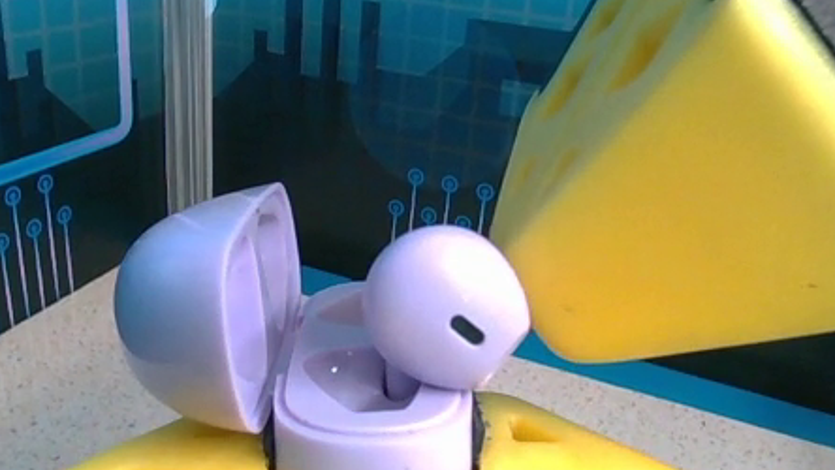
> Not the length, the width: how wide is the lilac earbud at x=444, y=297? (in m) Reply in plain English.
The lilac earbud at x=444, y=297 is approximately 0.016 m in width.
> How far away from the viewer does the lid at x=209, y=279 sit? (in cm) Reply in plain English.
The z-distance from the camera to the lid at x=209, y=279 is 6.9 cm.
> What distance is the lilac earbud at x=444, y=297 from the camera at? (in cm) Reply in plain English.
Measured from the camera, the lilac earbud at x=444, y=297 is 7.0 cm away.
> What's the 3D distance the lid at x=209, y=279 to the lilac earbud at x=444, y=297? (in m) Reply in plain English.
The actual distance between the lid at x=209, y=279 and the lilac earbud at x=444, y=297 is close to 0.022 m.
